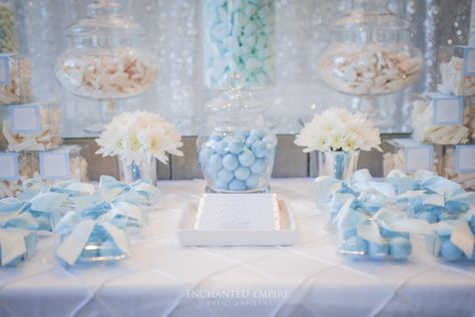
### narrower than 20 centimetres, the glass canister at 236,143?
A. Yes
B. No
A. Yes

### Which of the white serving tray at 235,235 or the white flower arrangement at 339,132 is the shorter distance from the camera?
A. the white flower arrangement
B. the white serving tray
B. the white serving tray

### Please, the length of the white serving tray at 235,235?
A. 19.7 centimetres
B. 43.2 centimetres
A. 19.7 centimetres

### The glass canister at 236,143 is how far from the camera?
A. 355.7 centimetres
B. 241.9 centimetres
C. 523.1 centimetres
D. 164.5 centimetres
D. 164.5 centimetres

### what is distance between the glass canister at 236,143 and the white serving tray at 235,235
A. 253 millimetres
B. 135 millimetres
A. 253 millimetres

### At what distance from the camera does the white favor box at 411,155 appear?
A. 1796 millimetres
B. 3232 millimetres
A. 1796 millimetres

